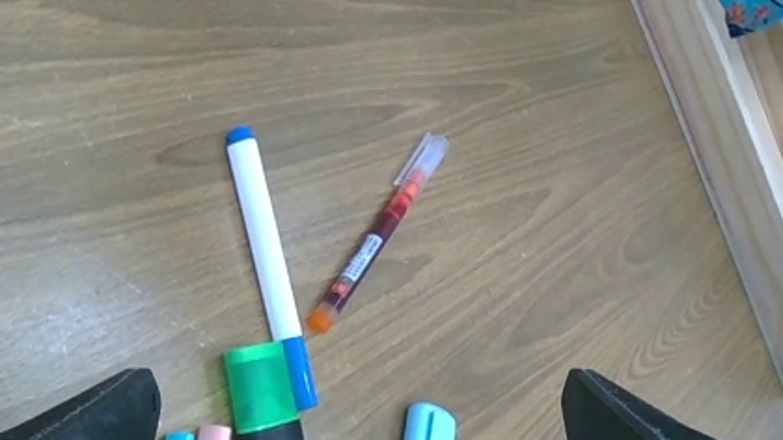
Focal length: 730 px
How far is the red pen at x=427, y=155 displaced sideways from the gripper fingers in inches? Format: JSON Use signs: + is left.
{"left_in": -1.1}
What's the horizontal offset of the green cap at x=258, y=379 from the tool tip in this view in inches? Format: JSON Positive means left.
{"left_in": 1.7}
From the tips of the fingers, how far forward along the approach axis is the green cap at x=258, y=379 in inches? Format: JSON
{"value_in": 3.0}
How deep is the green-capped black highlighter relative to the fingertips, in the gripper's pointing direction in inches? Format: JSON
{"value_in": 2.2}
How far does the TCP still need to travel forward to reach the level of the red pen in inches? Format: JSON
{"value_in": 9.0}
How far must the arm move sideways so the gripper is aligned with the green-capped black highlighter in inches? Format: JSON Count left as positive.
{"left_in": 1.6}
